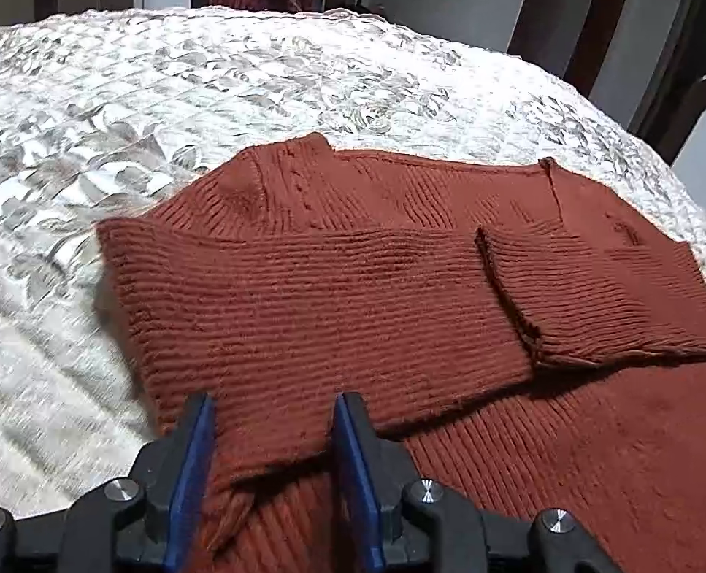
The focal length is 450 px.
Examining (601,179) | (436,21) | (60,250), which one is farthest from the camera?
(436,21)

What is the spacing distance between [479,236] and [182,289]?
0.458ft

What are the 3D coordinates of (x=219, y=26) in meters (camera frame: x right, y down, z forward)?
(-0.132, -0.281, 0.408)

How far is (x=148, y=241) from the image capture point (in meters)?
0.14

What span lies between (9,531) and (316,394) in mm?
94

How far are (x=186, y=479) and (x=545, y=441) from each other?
0.13 m

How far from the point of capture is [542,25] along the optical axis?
238.0 centimetres

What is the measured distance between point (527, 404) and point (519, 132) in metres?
0.30

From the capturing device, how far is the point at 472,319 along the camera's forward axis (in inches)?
7.07

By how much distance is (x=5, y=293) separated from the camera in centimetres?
13.9

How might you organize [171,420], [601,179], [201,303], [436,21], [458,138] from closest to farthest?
[171,420]
[201,303]
[458,138]
[601,179]
[436,21]

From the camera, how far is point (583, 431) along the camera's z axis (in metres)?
0.16

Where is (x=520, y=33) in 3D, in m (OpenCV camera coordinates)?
(1.044, -1.444, 2.201)

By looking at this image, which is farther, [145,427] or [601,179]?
[601,179]

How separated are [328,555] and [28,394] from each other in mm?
109

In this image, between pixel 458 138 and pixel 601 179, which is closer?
pixel 458 138

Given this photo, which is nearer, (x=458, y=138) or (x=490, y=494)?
(x=490, y=494)

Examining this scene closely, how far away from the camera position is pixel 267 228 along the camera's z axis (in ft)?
0.60

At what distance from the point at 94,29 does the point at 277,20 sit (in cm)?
21.1

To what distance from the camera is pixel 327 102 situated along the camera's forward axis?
1.025 ft

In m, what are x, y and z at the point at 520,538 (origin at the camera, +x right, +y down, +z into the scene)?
(0.035, 0.048, 0.074)

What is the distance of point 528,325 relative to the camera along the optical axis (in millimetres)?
175

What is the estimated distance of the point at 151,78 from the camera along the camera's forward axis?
0.947 feet
